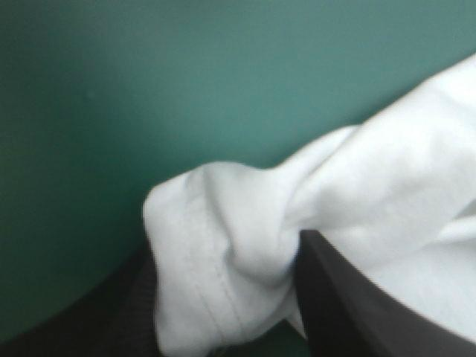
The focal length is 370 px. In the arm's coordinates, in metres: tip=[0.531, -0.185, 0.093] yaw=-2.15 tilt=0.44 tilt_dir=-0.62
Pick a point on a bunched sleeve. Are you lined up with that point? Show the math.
Bunched sleeve: pixel (231, 252)
Spot straight below the gripper: (239, 256)
Gap right in the image ≈ -0.003 m
Gap up in the image ≈ 0.004 m
Image right, in the arm's axes = (cos(yaw), sin(yaw)) = (cos(-2.15), sin(-2.15)) = (-0.547, -0.837)
Image up, in the arm's axes = (-sin(yaw), cos(yaw)) = (0.837, -0.547)
Move = gap right · image right + gap up · image up = -0.003 · (-0.547, -0.837) + 0.004 · (0.837, -0.547) = (0.005, 0.000) m
Target = tip + move = (0.531, -0.185) + (0.005, 0.000) = (0.536, -0.185) m
Length of the move = √(0.005² + 0.000²) = 0.005 m
Lined up (within 0.02 m)? 0.005 < 0.02, so yes
